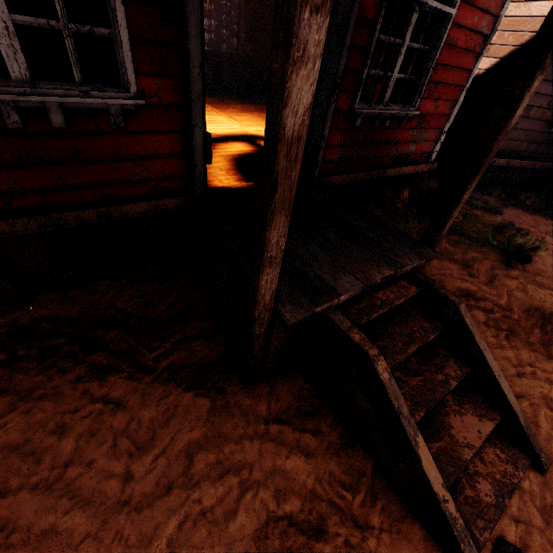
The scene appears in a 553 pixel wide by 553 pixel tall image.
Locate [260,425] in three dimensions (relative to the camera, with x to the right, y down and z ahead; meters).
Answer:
(-0.13, 1.20, 2.22)

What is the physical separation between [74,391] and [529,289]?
17.7 feet

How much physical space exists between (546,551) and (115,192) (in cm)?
432

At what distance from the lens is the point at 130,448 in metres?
1.99

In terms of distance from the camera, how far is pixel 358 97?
348 cm

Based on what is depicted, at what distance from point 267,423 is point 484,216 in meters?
5.87

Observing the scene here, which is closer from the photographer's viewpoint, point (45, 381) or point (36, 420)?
point (36, 420)

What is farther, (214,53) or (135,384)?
(214,53)

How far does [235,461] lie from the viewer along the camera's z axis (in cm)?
201

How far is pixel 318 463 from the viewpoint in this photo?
81.3 inches

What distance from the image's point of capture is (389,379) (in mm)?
1843

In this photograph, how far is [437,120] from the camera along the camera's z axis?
190 inches

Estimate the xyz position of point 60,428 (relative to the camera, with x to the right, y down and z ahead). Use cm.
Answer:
(-158, 111, 202)

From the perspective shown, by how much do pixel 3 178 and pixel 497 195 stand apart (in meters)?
8.78

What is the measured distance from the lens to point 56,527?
1634mm

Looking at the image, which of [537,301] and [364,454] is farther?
[537,301]

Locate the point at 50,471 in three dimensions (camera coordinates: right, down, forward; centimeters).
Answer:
(-149, 129, 183)

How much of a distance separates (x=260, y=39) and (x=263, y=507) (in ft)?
35.6

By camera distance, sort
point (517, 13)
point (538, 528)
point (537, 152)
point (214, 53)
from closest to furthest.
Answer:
point (538, 528), point (517, 13), point (537, 152), point (214, 53)

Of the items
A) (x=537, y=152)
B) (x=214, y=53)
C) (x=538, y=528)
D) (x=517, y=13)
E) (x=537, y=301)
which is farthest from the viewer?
(x=214, y=53)

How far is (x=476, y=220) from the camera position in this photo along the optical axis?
17.4ft

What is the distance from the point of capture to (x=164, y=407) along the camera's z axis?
2.23 meters

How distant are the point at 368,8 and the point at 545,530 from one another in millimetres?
4801
